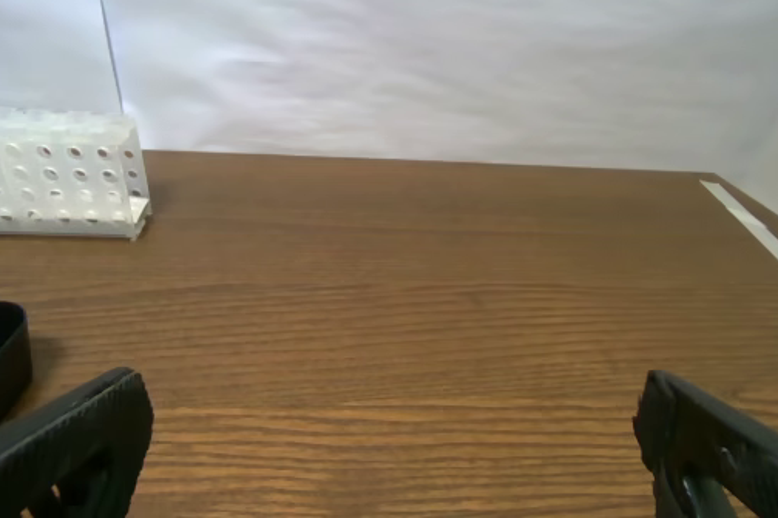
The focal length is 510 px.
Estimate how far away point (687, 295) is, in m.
0.442
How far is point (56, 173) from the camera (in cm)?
40.9
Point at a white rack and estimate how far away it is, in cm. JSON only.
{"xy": [11, 171], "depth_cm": 40.4}
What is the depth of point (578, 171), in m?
0.658
